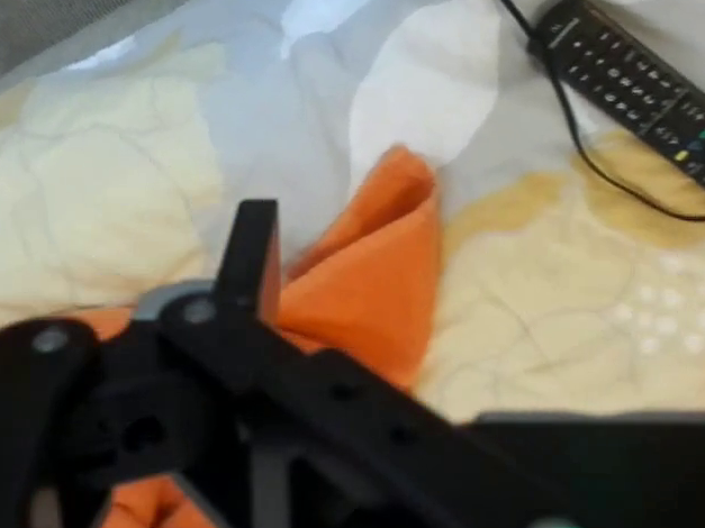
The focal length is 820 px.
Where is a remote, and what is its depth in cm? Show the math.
Position in the image: (662, 99)
Opposite edges: (637, 138), (684, 77)
Apparent size = sqrt((684 - 637)^2 + (138 - 77)^2) = 77 px
Physical size ≈ 5.0 cm
Distance from the camera = focal length * physical size / apparent size = 820 * 5.0 / 77 = 53.2 cm
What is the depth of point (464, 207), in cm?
60.1
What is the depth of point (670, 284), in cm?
61.9
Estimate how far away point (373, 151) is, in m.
0.582
